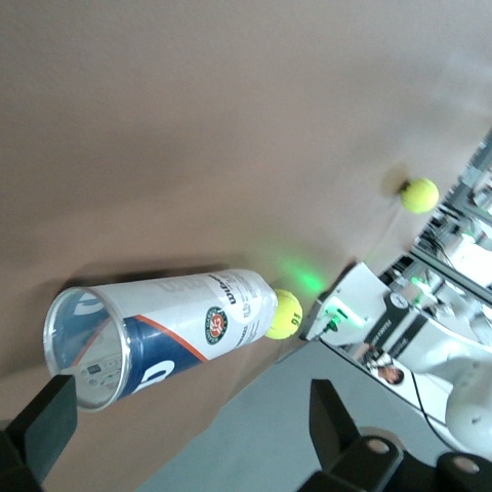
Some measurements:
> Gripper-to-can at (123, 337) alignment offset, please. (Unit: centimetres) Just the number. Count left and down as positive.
[+4.5, -0.5]
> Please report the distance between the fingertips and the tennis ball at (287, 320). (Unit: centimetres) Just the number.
36.1
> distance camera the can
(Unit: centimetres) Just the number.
23.1
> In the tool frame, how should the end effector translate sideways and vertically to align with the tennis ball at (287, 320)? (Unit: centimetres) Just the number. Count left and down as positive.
[-9.8, +5.8]
